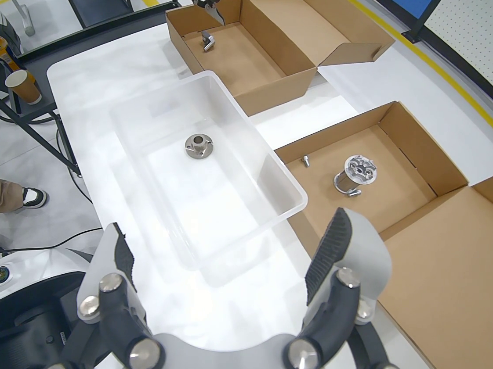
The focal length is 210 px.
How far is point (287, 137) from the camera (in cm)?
43.9
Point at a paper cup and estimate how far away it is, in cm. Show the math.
Pixel: (25, 86)
Endpoints: (16, 94), (35, 79)
Span in the image = √((35 − 16)² + (94 − 79)²) = 24 px
Physical span ≈ 7.5 cm
Depth = focal length × physical span / span in the image = 210 × 7.5 / 24 = 65.6 cm
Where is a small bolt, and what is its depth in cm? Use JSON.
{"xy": [306, 159], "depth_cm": 42.0}
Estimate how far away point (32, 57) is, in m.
0.725
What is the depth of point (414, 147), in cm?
42.2
